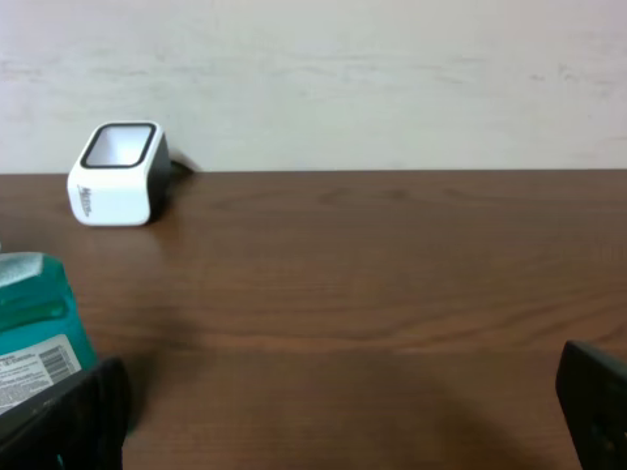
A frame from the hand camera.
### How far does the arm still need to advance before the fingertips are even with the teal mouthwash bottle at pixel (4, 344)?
0.077 metres.

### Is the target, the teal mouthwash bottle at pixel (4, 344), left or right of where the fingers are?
Left.

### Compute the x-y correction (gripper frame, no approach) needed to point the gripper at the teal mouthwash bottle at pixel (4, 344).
Left: 0.147 metres / down: 0.052 metres.

